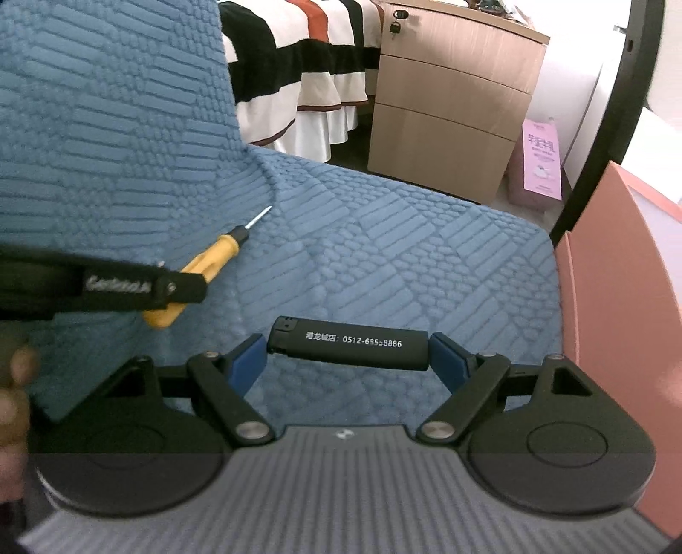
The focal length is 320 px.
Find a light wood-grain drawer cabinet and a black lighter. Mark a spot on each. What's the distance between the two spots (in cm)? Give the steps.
Light wood-grain drawer cabinet: pixel (452, 107), depth ≈ 73.6 cm
Black lighter: pixel (350, 343), depth ≈ 14.8 cm
Offset across the image ≈ 53.5 cm
Depth offset = 73.6 − 14.8 = 58.8 cm
Straight-line distance = √(offset across the image² + depth offset²) = √(53.5² + 58.8²) = 79.5 cm
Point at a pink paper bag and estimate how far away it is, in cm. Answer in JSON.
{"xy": [539, 162], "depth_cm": 90.5}
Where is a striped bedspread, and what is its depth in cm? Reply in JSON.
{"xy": [307, 73], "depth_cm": 52.7}
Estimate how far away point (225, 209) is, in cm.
30.1
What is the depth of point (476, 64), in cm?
62.1
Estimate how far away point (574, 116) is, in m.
0.913
